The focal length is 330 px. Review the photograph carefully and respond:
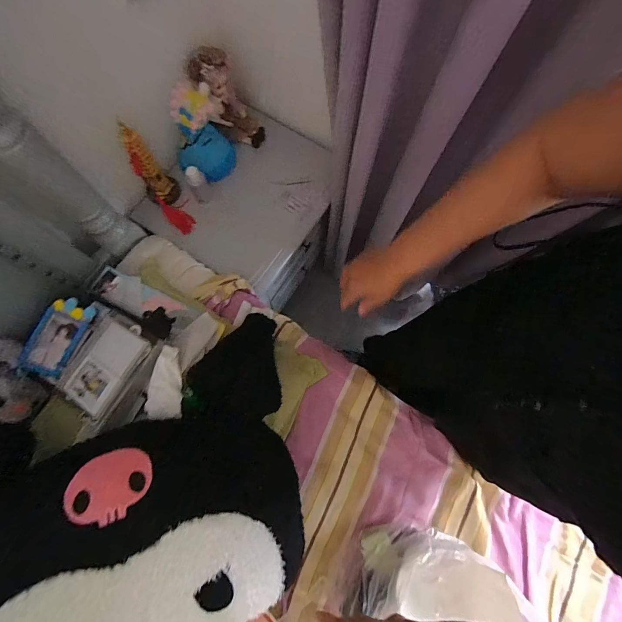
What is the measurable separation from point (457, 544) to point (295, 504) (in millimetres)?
278

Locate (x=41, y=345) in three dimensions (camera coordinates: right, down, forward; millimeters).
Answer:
(-477, 61, 579)

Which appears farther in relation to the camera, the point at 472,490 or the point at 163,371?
the point at 472,490

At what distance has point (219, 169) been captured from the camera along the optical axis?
0.853m

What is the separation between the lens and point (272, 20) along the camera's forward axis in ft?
2.423

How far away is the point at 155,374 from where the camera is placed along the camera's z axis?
0.538m

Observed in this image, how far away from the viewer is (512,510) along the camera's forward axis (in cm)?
63.7

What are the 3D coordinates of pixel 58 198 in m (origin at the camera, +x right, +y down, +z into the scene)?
(-0.447, -0.200, 0.578)

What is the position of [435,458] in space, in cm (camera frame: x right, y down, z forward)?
(24.3, 28.9, 63.9)

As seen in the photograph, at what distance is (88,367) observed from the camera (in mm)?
543

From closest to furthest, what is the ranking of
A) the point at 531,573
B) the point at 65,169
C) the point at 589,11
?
the point at 589,11, the point at 65,169, the point at 531,573

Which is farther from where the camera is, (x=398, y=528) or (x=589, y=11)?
(x=398, y=528)

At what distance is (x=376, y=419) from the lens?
659 millimetres

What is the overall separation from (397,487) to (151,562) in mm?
436

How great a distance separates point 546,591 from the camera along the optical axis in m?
0.597

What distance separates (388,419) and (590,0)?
657 mm

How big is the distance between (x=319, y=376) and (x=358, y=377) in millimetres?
82

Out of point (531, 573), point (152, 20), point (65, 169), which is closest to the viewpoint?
point (65, 169)

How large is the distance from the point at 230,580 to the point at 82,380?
0.374 metres

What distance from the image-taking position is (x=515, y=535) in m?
0.612

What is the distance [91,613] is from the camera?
1.142ft

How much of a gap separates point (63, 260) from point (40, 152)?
0.213 metres

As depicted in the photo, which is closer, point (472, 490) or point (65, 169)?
point (65, 169)
